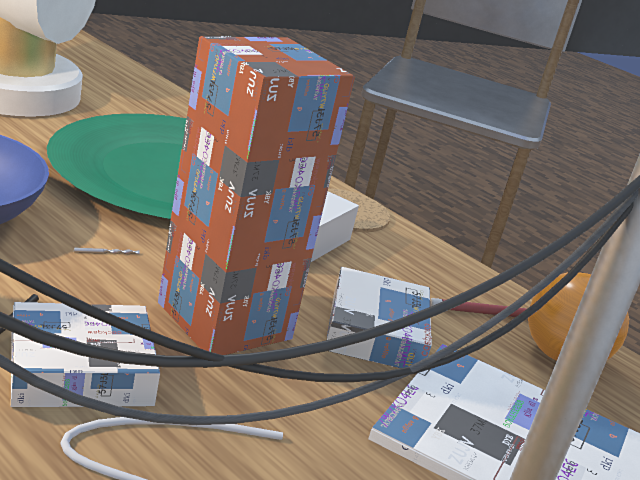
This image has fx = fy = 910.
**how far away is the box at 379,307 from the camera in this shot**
About 27.2 inches.

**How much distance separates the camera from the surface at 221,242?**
23.6 inches, roughly.

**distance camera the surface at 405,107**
Roughly 84.2 inches from the viewpoint.

